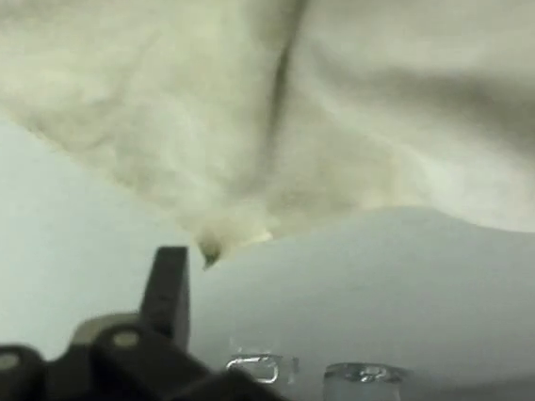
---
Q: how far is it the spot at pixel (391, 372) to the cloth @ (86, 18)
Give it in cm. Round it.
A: about 54 cm
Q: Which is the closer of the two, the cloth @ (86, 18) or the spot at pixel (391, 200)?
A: the cloth @ (86, 18)
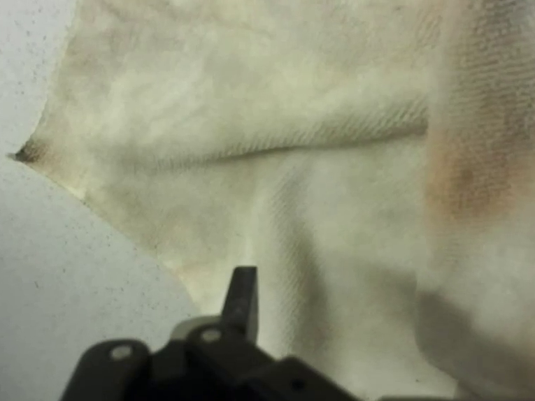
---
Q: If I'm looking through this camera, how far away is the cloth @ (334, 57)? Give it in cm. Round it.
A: about 17 cm
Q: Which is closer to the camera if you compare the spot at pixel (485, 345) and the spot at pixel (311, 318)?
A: the spot at pixel (485, 345)
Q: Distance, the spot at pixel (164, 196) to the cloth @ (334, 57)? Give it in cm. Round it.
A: about 11 cm
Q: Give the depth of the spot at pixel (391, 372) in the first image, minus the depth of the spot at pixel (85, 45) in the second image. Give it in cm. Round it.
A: 44 cm
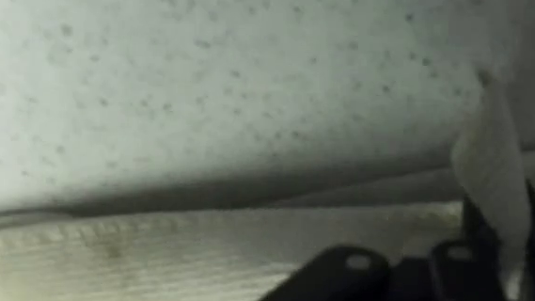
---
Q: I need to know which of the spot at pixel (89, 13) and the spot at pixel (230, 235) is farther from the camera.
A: the spot at pixel (230, 235)
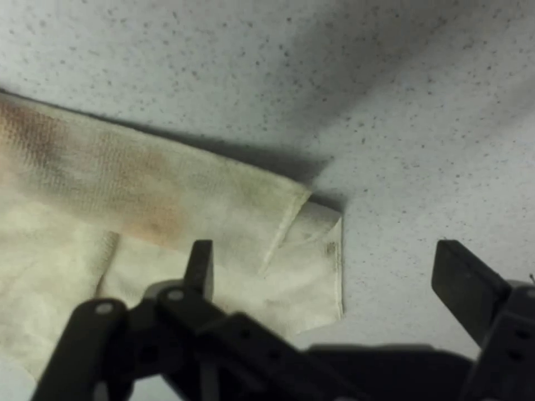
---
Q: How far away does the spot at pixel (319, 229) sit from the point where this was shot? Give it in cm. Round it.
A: about 24 cm
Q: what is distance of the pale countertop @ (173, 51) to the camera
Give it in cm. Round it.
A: about 16 cm
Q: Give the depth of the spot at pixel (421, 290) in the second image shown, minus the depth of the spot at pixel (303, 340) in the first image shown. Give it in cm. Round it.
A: -43 cm
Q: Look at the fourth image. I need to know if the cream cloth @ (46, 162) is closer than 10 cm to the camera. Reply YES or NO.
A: NO
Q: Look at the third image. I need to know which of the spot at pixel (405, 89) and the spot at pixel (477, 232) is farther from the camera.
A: the spot at pixel (405, 89)
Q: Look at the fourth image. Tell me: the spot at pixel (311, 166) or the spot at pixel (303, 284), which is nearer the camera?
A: the spot at pixel (311, 166)
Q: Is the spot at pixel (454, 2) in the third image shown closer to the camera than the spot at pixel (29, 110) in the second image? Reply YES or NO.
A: YES
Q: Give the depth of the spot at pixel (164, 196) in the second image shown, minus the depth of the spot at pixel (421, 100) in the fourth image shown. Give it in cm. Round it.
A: 5 cm
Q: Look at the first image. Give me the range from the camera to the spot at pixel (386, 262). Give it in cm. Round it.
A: about 41 cm
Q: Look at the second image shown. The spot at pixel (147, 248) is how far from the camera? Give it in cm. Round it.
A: about 26 cm
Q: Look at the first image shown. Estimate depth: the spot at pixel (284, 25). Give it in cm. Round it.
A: about 20 cm
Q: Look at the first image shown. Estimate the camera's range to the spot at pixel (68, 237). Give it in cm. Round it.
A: about 41 cm
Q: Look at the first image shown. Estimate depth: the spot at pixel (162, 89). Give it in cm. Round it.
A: about 25 cm
